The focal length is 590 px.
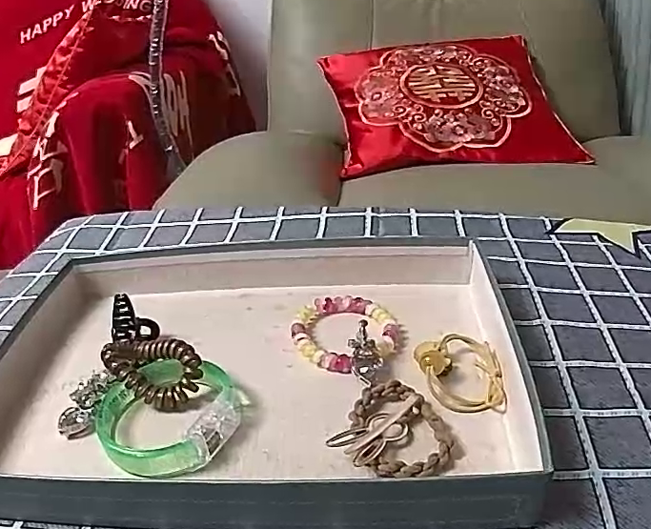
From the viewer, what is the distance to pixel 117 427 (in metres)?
0.289

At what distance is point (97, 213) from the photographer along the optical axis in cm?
96.3

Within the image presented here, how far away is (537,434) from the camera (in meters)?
0.229

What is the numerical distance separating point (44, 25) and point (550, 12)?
130.3 centimetres

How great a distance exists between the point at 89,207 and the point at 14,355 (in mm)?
685

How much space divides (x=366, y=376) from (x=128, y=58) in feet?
3.588

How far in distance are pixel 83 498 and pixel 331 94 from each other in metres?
1.090

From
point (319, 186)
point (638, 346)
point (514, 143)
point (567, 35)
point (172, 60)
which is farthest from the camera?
point (172, 60)

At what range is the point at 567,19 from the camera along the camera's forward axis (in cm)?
120.4

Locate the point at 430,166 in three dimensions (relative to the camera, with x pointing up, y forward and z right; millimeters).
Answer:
(163, 935, 166)

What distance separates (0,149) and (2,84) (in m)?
0.237

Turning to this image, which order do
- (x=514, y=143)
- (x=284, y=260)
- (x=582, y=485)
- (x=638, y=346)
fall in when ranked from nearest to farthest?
(x=582, y=485)
(x=638, y=346)
(x=284, y=260)
(x=514, y=143)

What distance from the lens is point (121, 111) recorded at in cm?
93.9

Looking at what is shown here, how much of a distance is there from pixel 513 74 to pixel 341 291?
0.828 m

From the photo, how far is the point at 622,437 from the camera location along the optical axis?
0.862 ft

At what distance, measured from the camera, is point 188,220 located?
0.544 meters

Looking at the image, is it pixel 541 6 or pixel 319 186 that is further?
pixel 541 6

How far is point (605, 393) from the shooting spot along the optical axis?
0.966 feet

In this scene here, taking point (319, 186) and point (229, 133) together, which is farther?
point (229, 133)

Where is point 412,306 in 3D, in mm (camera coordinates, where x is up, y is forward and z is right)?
(-27, 380, 56)

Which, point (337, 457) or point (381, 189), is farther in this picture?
point (381, 189)

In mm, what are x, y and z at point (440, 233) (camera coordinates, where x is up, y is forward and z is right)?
(28, 491, 96)

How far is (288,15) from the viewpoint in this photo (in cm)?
126.9
